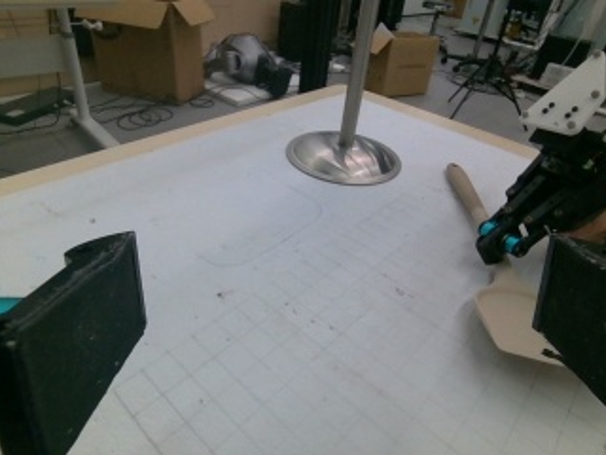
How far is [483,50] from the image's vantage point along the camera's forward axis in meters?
3.604

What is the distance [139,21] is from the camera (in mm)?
2013

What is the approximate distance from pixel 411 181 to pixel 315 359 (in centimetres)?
29.8

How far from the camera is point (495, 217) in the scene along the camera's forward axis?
376 millimetres

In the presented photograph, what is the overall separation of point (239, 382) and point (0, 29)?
224.1cm

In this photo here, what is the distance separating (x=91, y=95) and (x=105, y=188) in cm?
222.3

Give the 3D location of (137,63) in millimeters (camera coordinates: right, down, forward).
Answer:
(-908, -898, 2230)

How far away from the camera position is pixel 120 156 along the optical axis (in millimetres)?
486

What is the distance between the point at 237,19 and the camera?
2936 mm

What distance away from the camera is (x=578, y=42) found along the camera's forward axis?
9.619ft

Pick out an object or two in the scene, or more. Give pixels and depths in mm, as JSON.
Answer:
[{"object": "mat", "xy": [275, 285], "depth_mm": 337}]

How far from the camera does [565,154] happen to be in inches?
13.21

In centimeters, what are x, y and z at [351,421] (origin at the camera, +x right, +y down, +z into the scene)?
(2.9, 11.7, 24.8)

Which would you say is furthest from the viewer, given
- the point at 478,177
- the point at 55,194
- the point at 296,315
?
the point at 478,177

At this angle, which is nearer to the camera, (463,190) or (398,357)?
(398,357)

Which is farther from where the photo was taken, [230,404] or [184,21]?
[184,21]

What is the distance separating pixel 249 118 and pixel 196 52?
6.408 ft

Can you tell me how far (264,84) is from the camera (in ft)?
8.323
